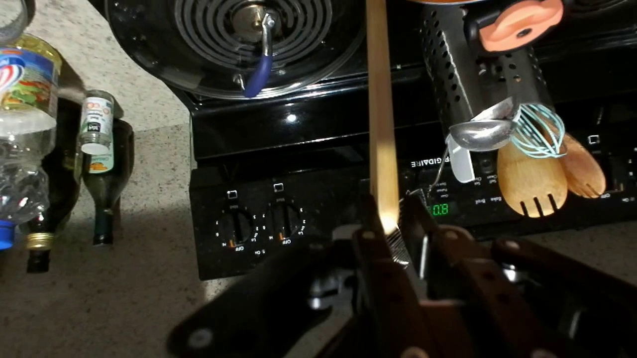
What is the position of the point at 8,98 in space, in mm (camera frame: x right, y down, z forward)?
(-384, -100, 449)

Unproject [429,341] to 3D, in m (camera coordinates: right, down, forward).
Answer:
(0.022, 0.032, 0.073)

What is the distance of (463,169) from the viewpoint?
40.4 centimetres

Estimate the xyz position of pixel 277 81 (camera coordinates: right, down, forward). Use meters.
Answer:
(-0.068, -0.153, 0.568)

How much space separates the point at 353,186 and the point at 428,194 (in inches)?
4.36

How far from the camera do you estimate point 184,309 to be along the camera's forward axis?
63.8cm

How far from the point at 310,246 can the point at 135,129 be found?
74.3 centimetres

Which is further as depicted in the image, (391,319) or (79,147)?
(79,147)

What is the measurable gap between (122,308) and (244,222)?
311mm

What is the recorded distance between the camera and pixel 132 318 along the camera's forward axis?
64.1 centimetres

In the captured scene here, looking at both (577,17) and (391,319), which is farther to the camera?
(577,17)

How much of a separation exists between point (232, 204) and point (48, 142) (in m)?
0.254

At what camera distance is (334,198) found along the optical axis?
549mm

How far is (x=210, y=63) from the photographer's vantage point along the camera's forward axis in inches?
19.77

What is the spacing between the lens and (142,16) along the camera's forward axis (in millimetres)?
417

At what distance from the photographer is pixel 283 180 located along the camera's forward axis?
556 mm

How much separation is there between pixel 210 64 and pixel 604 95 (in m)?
0.607

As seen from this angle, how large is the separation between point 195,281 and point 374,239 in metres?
0.601

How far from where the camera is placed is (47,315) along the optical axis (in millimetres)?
655

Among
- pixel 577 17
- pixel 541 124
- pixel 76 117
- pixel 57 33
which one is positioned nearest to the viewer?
pixel 541 124

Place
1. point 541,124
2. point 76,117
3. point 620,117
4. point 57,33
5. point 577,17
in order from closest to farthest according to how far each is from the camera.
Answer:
point 541,124 → point 57,33 → point 577,17 → point 620,117 → point 76,117

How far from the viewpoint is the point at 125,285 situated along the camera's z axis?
2.166ft

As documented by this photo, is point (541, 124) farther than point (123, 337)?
No
